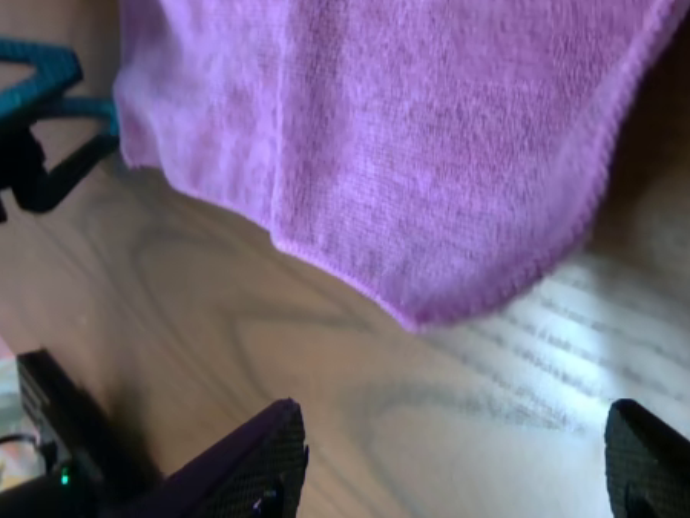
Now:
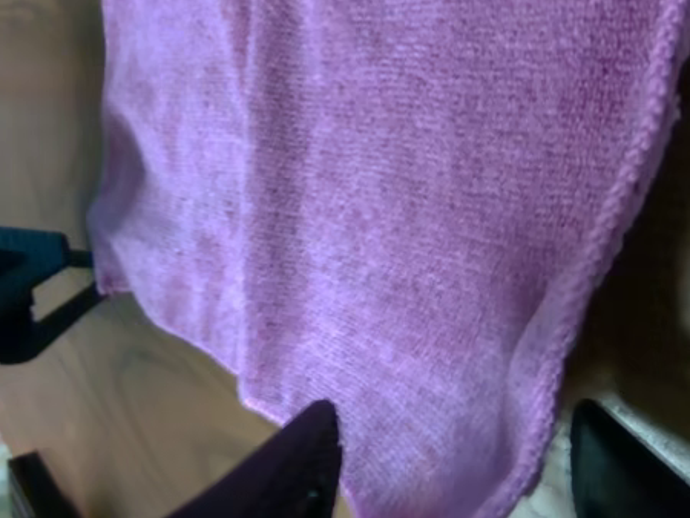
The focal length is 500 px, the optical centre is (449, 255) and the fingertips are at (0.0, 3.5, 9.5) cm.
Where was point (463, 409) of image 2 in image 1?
[504, 216]
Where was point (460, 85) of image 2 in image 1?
out of view
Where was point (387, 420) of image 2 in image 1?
[425, 243]
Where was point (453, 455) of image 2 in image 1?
[496, 250]
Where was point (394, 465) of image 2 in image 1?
[434, 274]
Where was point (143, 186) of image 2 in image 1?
[166, 49]
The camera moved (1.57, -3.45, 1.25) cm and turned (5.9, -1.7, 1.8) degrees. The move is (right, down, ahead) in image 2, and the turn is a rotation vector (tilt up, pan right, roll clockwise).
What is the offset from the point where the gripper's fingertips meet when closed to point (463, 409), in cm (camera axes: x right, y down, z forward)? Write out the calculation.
In image 1: (504, 216)
Lens distortion: small
With the camera's turn undone = (504, 216) rotated by (-5.9, 1.7, -1.8) degrees = (518, 266)
Disparity in y = 266 − 409 = -143 px
Pixels from centre = 266 − 255 = 11 px
Depth = (focal length × move down − pixels from centre × move ahead) / disparity = (500 × (-3.45) − 11 × 1.25) / (-143) = (-1725 − 13.75) / (-143) = -1738.75 / (-143) = 12.2 cm
Right of the camera = (x − centre x) × depth / focal length = (463 − 449) × 12.2 / 500 = 0.3 cm
Down from the camera = (y − centre y) × depth / focal length = (409 − 255) × 12.2 / 500 = 3.8 cm
Offset = (right, down, depth) − fingertips = (0.3, 3.8, 12.2) − (0.0, 3.5, 9.5) = (0.3, 0.3, 2.7) cm
Would closing now pinch that exact spot? no
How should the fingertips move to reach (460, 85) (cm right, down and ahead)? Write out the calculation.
In image 1: out of view, so can't triangulate
Depth ≈ 11.7 cm
Right of the camera = (x − centre x) × depth / focal length = (460 − 449) × 11.7 / 500 = 0.3 cm
Down from the camera = (y − centre y) × depth / focal length = (85 − 255) × 11.7 / 500 = -4.0 cm
Offset = (right, down, depth) − fingertips = (0.3, -4.0, 11.7) − (0.0, 3.5, 9.5) = (0.3, -7.5, 2.2) cm
Would closing now pinch that exact spot? no
